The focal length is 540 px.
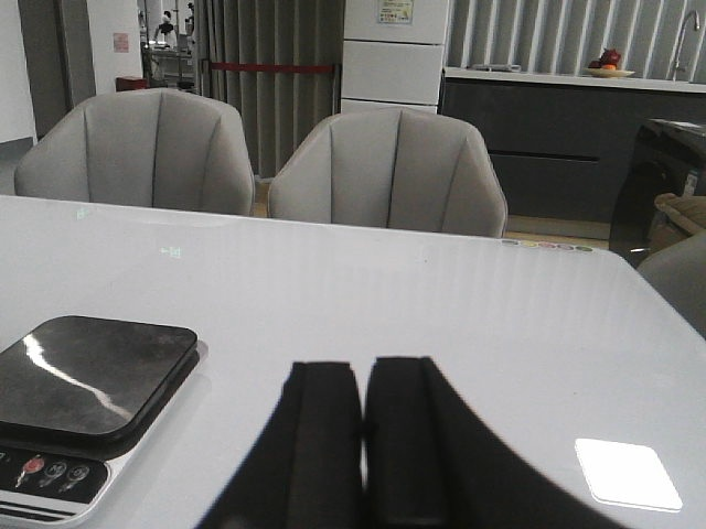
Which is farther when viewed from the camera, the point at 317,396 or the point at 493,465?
the point at 317,396

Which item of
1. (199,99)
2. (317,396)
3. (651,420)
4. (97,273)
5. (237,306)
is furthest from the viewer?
(199,99)

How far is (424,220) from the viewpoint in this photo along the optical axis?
1.145 metres

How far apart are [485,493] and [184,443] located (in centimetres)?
35.6

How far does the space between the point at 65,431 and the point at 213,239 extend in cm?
47.5

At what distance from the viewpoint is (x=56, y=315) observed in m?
0.561

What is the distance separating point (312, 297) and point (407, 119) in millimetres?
662

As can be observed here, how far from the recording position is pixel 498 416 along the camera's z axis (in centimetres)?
44.4

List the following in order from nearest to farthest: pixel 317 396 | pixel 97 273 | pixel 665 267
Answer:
pixel 317 396 → pixel 97 273 → pixel 665 267

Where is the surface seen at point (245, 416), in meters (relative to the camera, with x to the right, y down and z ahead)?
(-0.081, 0.127, 0.422)

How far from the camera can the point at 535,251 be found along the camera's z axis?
81.5 cm

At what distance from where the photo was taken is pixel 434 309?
621mm

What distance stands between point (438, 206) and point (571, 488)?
79.6 centimetres

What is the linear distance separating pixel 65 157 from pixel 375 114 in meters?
0.661

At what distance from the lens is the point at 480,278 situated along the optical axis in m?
0.711

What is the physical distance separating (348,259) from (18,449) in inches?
18.54

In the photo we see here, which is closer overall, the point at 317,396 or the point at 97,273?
the point at 317,396

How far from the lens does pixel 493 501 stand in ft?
0.244

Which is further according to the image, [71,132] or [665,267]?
[71,132]

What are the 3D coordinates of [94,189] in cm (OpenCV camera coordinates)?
(-55.6, -13.7, 119.0)

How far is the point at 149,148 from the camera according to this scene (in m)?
1.217

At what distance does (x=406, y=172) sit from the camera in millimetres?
1161

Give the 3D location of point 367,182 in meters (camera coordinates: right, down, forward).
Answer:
(0.039, -0.150, 1.172)
